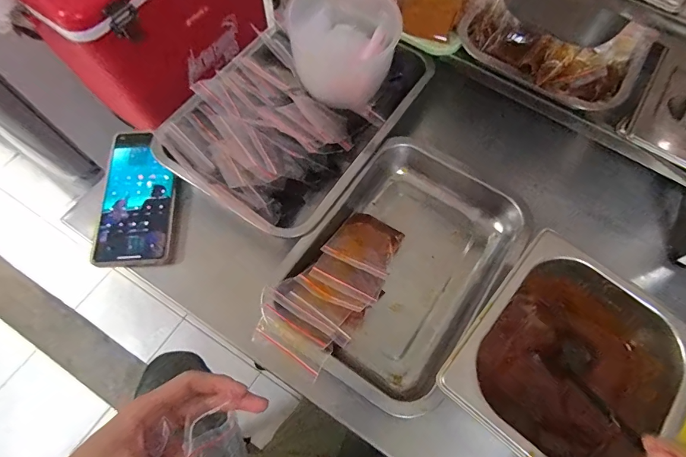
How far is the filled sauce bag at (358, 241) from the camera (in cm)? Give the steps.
Opposite edges: (325, 243), (388, 272)
Real span parallel to the image plane: about 7.3 cm
Apparent span = sqrt((388 - 325)^2 + (272 - 243)^2) = 69 px
Focal length: about 390 px
Distance = focal length * real span / apparent span = 390 * 7.3 / 69 = 41.3 cm
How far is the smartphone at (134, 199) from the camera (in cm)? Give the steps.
Opposite edges: (150, 133), (124, 266)
Real span parallel to the image plane: about 15.0 cm
Apparent span = sqrt((150 - 124)^2 + (266 - 133)^2) = 136 px
Distance = focal length * real span / apparent span = 390 * 15.0 / 136 = 43.0 cm
